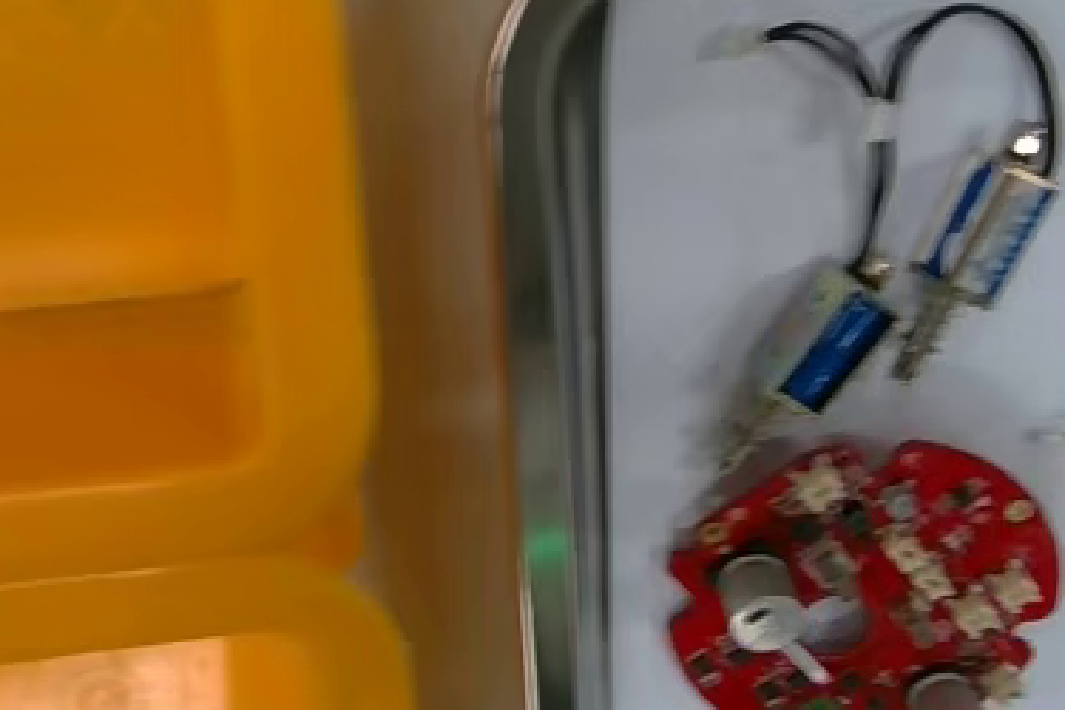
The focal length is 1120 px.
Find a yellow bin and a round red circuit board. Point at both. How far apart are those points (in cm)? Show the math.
Yellow bin: pixel (86, 274), depth ≈ 22.2 cm
Round red circuit board: pixel (930, 558), depth ≈ 25.3 cm
Gap across the image ≈ 19.3 cm
Depth gap = 25.3 - 22.2 = 3.1 cm
Distance = √(gap across the image² + depth gap²) = √(19.3² + 3.1²) = 19.5 cm
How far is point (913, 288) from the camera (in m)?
0.247
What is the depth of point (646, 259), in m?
0.235
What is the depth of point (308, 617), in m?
0.176
